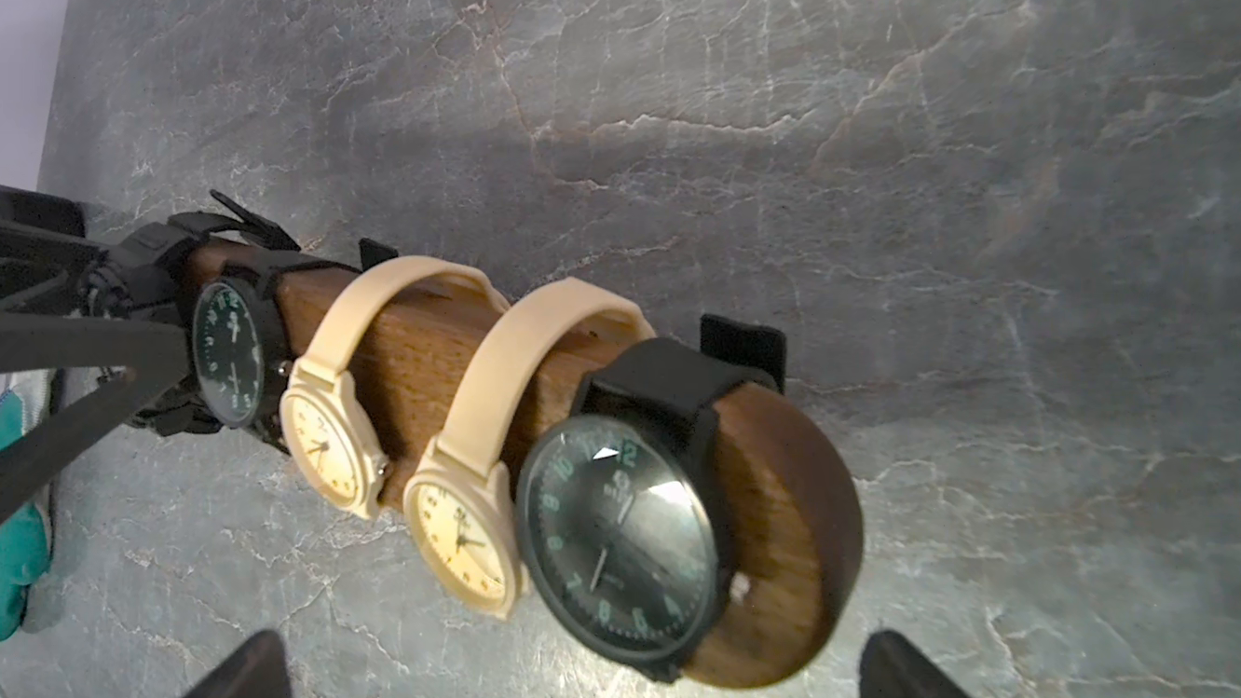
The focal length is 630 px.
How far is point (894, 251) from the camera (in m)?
0.17
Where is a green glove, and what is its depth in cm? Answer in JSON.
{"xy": [8, 561], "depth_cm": 44.3}
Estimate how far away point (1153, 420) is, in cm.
13.6
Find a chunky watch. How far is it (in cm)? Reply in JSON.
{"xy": [456, 496], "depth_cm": 12.1}
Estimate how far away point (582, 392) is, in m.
0.11
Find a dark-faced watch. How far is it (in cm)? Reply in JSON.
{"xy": [623, 519], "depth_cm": 10.2}
